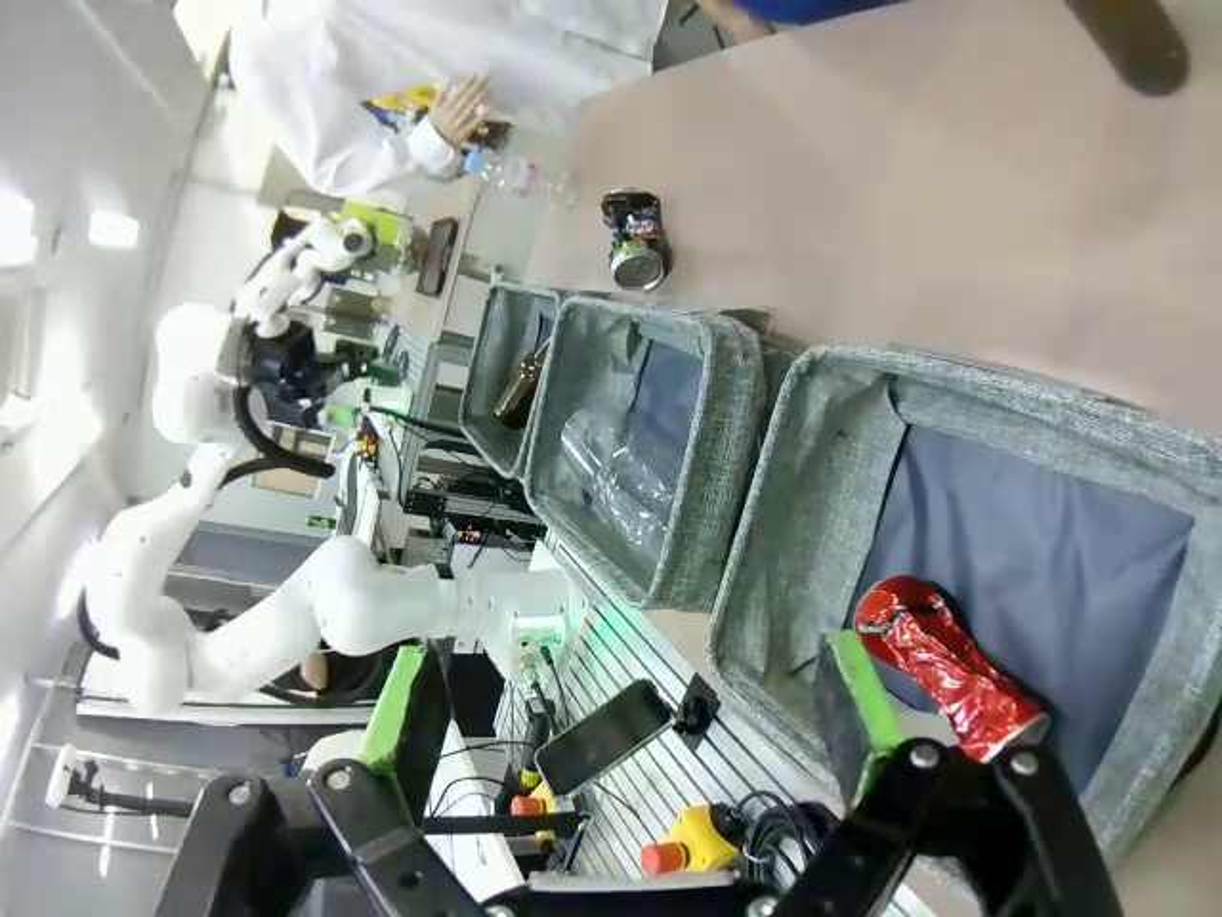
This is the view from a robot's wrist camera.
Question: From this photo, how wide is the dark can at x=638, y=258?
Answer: Approximately 5.7 centimetres.

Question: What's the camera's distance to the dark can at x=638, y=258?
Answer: Roughly 70.4 centimetres from the viewpoint.

